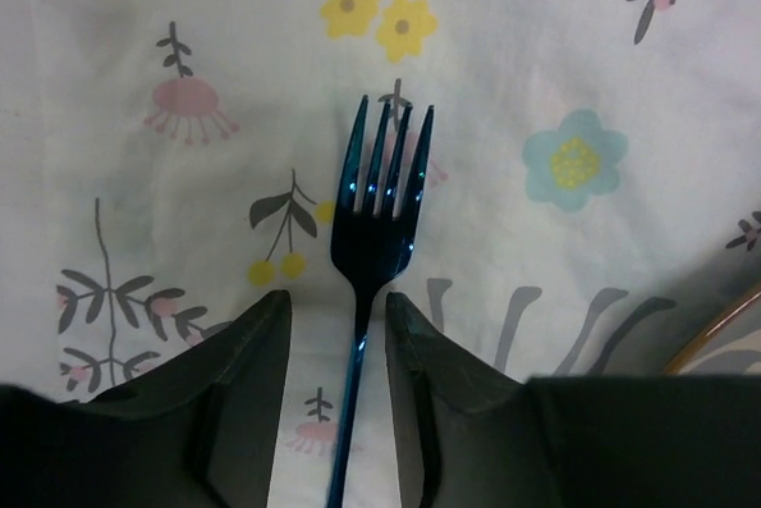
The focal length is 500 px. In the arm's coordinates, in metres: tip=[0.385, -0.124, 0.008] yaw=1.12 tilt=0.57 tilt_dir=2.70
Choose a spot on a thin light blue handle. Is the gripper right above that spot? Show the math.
Thin light blue handle: pixel (335, 497)
Going straight down, the gripper lands at: (335, 302)
Error right in the image ≈ -0.001 m
Error up in the image ≈ -0.075 m
Image right, in the arm's axes = (cos(yaw), sin(yaw)) = (cos(1.12), sin(1.12)) = (0.436, 0.900)
Image up, in the arm's axes = (-sin(yaw), cos(yaw)) = (-0.900, 0.436)
Move = error right × image right + error up × image up = -0.001 × (0.436, 0.900) + (-0.075) × (-0.900, 0.436) = (0.067, -0.034) m
Goal = tip + move = (0.385, -0.124) + (0.067, -0.034) = (0.452, -0.158) m
Distance to move = √(0.067² + (-0.034)²) = 0.075 m
Lined up (within 0.02 m)? 0.075 ≥ 0.02, so no
